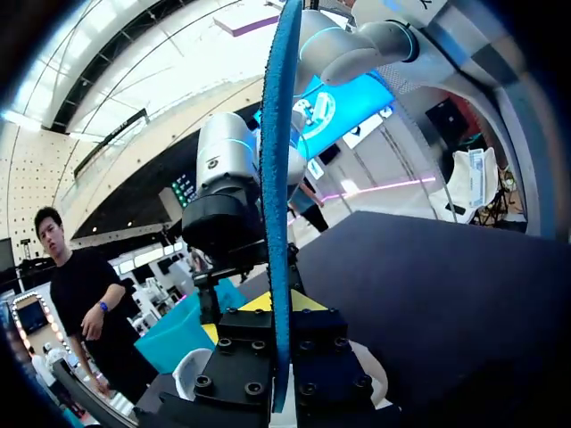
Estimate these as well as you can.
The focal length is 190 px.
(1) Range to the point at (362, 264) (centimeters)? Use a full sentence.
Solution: From the lens, the point at (362, 264) is about 44.2 cm away.
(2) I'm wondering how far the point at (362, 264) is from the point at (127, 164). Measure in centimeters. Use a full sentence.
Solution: Going straight from the point at (127, 164) to the point at (362, 264) covers 698.7 cm.
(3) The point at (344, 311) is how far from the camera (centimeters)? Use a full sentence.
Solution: The point at (344, 311) sits 31.9 cm from the camera.
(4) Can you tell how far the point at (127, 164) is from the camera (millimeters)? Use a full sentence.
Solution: The camera is separated from the point at (127, 164) by 4459 mm.
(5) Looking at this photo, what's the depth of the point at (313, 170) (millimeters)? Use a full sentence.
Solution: Relative to the camera, the point at (313, 170) sits at a depth of 5805 mm.
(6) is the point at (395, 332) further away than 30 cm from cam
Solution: No
